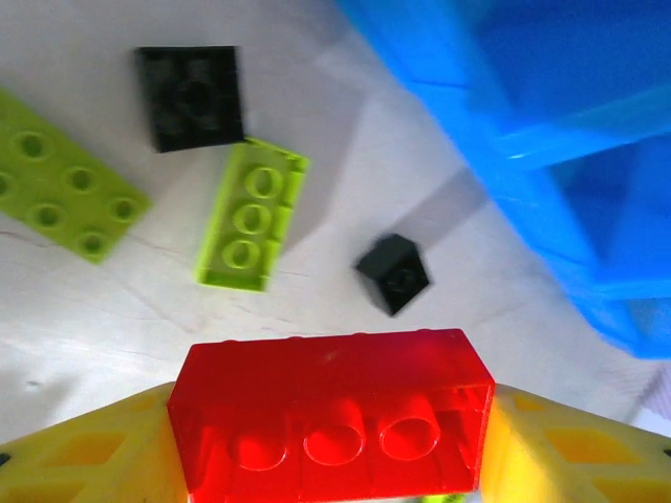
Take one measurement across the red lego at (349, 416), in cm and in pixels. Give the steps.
True span: about 6.0 cm
Endpoints: (173, 427), (488, 409)
Span in the image = sqrt((488 - 173)^2 + (427 - 409)^2) = 316 px
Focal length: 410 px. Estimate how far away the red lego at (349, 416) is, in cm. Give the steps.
Distance = focal length * true span / span in the image = 410 * 6.0 / 316 = 7.8 cm
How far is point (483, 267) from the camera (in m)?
0.29
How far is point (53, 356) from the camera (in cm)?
16.3
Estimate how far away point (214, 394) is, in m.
0.08
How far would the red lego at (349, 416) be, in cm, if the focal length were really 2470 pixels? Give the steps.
Distance = focal length * true span / span in the image = 2470 * 6.0 / 316 = 46.9 cm
